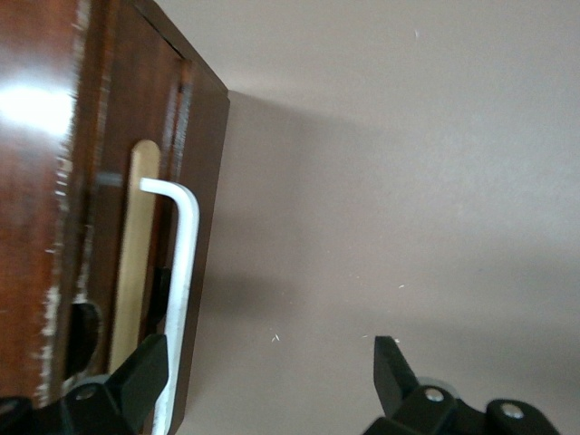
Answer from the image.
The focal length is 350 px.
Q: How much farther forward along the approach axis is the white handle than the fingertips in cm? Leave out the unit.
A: 3.6
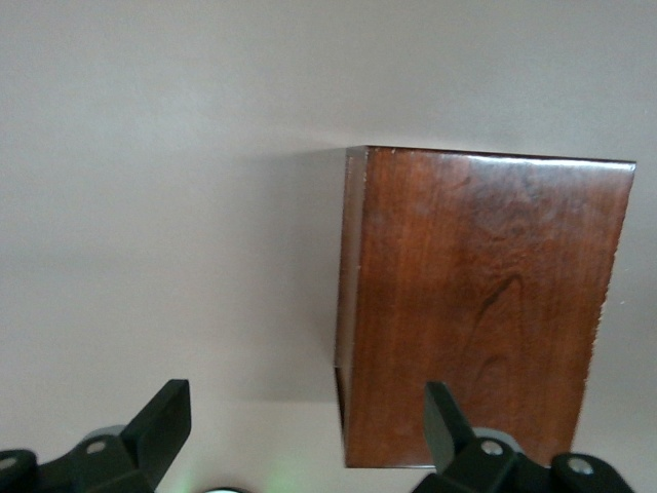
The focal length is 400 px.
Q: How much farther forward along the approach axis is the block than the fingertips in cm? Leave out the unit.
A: 22.7
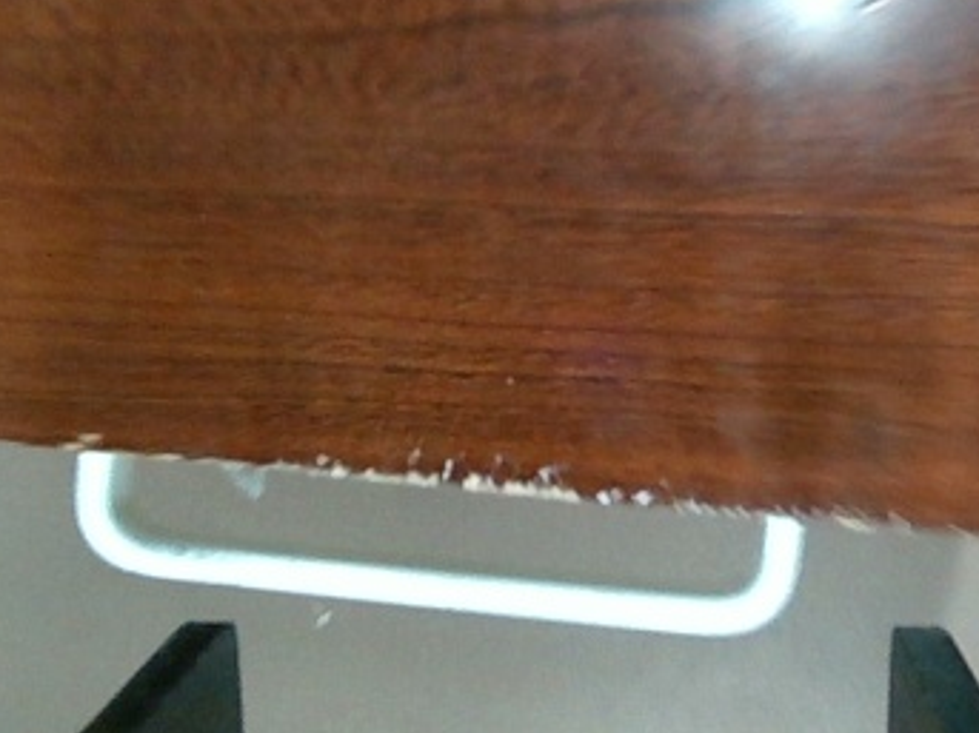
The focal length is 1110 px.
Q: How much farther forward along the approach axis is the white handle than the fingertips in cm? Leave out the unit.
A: 22.6
